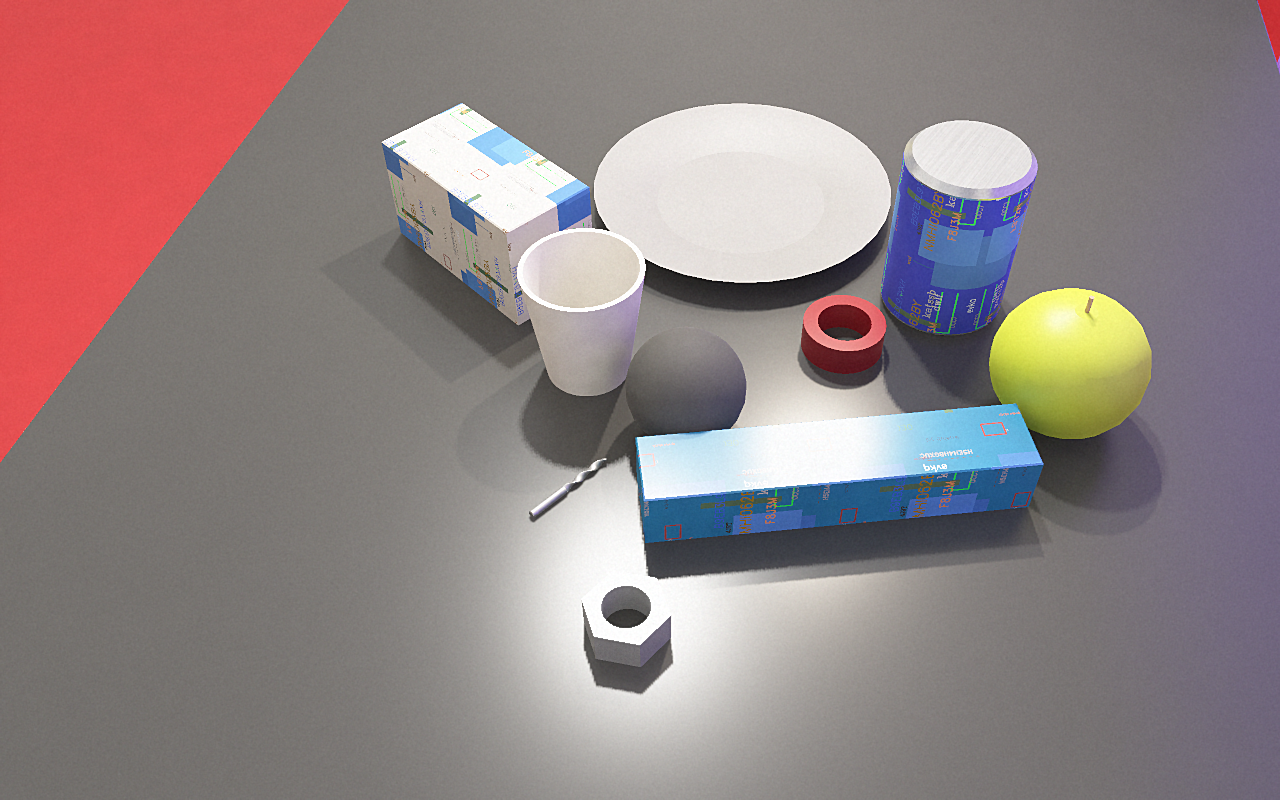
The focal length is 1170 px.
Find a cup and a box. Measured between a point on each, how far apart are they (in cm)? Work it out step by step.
Cup: at (584, 280), depth ≈ 69.0 cm
Box: at (835, 472), depth ≈ 59.5 cm
Offset in the image plane ≈ 17.1 cm
Depth offset = 69.0 − 59.5 = 9.5 cm
Total distance = √(offset in the image plane² + depth offset²) = √(17.1² + 9.5²) = 19.6 cm
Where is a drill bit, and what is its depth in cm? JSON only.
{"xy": [564, 489], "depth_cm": 63.3}
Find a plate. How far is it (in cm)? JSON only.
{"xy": [742, 192], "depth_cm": 81.2}
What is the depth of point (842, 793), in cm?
51.7
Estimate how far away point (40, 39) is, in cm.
243.4
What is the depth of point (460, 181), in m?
0.710
